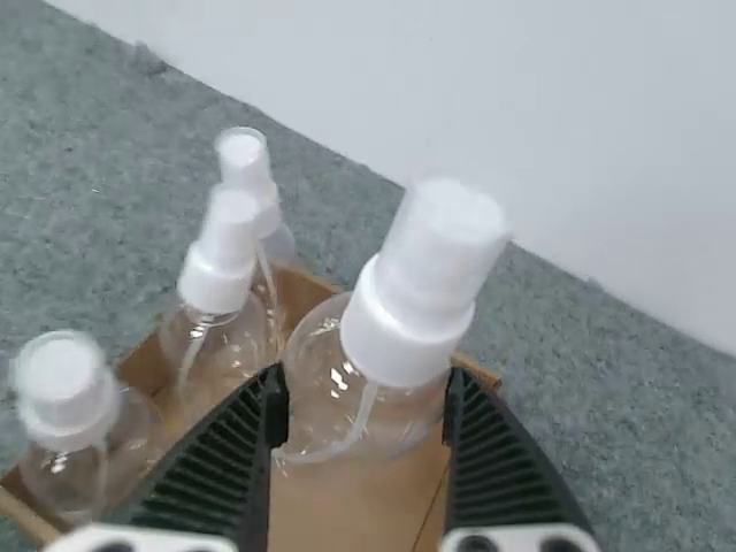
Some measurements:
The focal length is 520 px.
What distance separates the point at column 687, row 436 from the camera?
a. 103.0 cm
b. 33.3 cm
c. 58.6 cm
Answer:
b
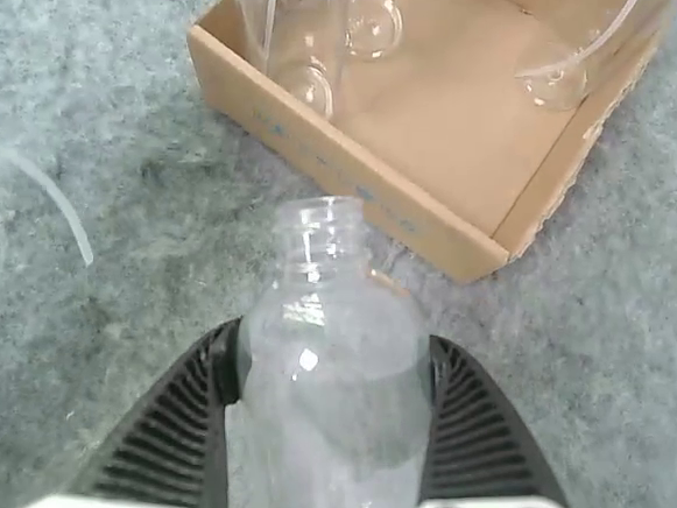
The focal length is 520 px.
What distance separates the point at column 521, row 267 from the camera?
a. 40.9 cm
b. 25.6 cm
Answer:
b
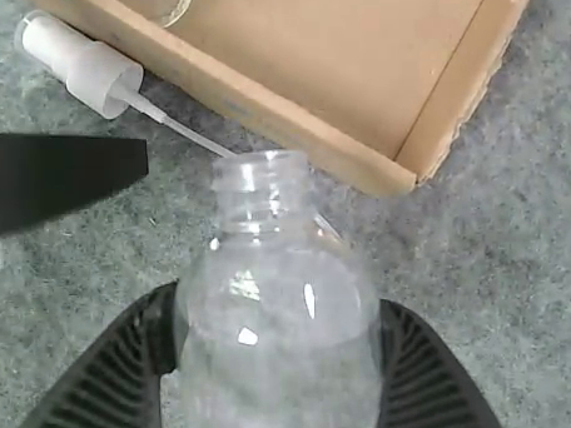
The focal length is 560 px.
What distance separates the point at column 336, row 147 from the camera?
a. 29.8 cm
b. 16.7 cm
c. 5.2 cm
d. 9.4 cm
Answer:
b
